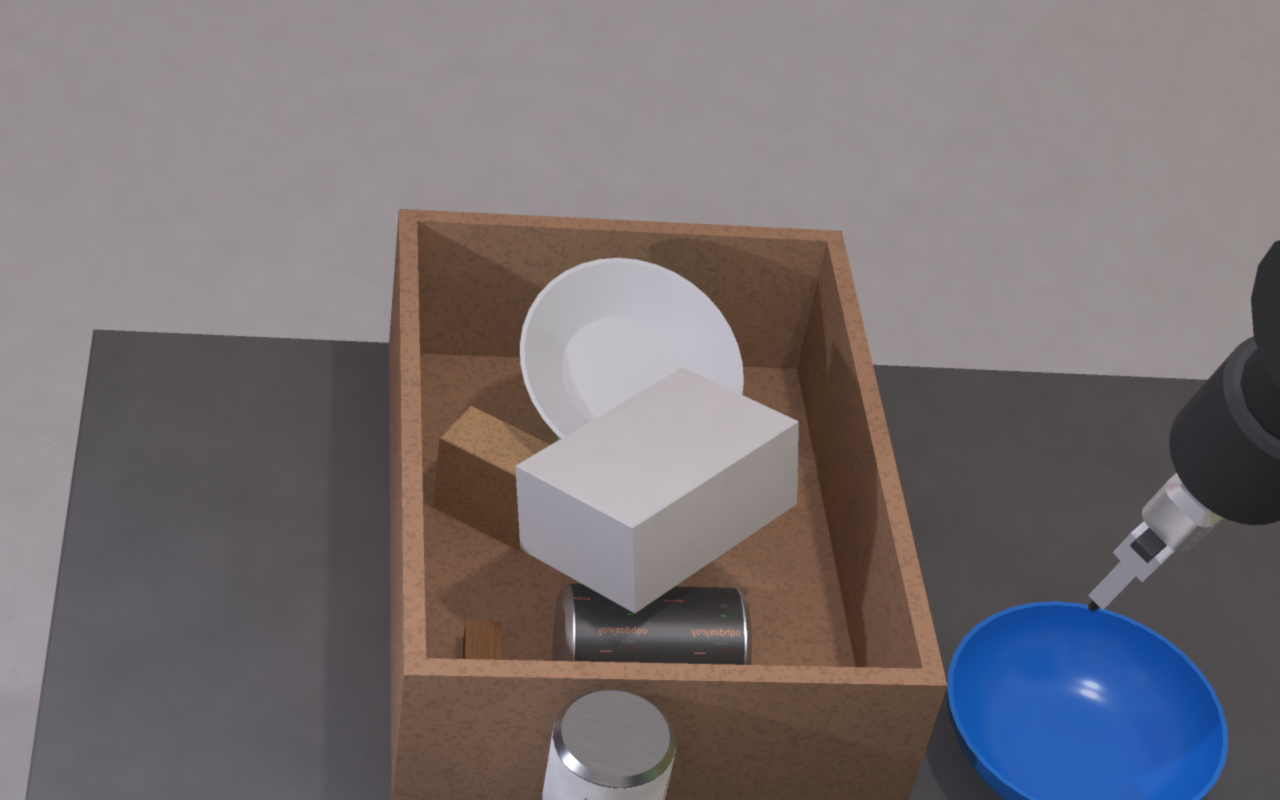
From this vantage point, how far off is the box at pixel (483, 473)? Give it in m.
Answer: 1.45 meters.
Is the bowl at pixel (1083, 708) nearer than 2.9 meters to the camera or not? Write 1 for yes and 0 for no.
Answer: 1
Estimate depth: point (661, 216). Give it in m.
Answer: Approximately 2.77 meters.
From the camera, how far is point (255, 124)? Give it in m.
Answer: Maybe 2.80 meters.
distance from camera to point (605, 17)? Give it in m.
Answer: I'd say 3.07 meters.
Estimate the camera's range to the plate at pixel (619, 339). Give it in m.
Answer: 1.49 meters, roughly.
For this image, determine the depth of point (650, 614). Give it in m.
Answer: Approximately 1.35 meters.
